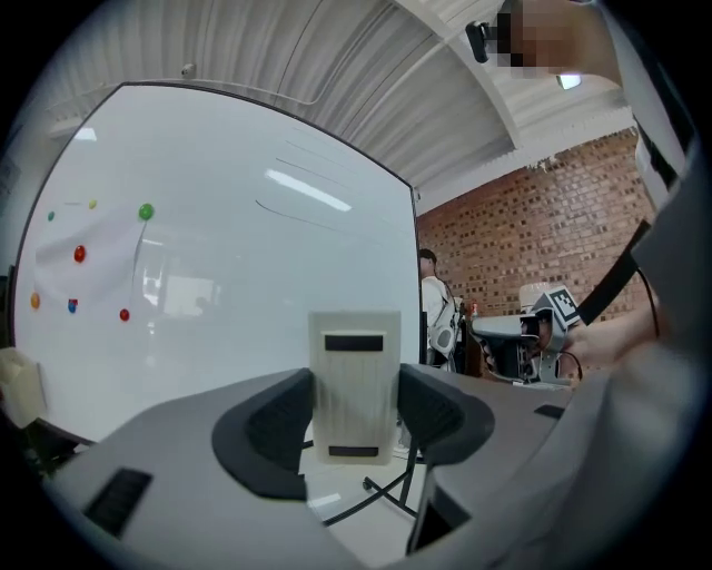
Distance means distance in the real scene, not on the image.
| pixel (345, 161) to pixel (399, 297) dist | 53 centimeters |
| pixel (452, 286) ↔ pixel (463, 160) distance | 172 centimeters |
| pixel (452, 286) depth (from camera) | 187 centimeters |
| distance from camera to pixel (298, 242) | 39 centimeters |
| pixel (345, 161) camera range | 54 centimeters |
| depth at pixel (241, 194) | 32 centimeters |
